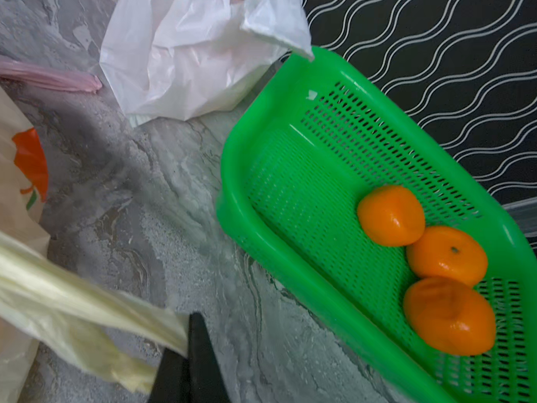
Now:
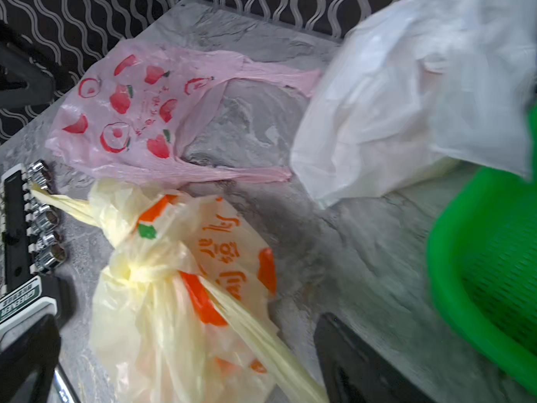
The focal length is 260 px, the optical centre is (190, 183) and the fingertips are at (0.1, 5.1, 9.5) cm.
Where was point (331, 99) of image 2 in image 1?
out of view
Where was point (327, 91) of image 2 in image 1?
out of view
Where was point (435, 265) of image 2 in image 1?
[225, 172]
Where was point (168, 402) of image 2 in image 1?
out of view
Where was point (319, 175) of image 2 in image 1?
[133, 89]
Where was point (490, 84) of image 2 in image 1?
out of view
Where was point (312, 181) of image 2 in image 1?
[124, 93]
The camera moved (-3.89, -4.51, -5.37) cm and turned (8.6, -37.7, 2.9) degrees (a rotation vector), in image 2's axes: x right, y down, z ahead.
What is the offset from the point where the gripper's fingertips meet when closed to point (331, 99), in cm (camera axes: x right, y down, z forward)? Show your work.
Same point in image 1: out of view, so can't triangulate
Estimated depth: about 26.2 cm
Right of the camera: about 14.3 cm
Down from the camera: about -7.8 cm
Offset = (right, down, depth) - fingertips = (14.3, -7.8, 26.2) - (0.1, 5.1, 9.5) = (14.2, -12.9, 16.7) cm
Between the fingers? no
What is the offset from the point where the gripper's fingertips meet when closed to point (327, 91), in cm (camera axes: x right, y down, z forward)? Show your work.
Same point in image 1: out of view, so can't triangulate
Estimated depth: about 26.4 cm
Right of the camera: about 14.0 cm
Down from the camera: about -8.6 cm
Offset = (right, down, depth) - fingertips = (14.0, -8.6, 26.4) - (0.1, 5.1, 9.5) = (13.9, -13.7, 16.9) cm
Between the fingers? no
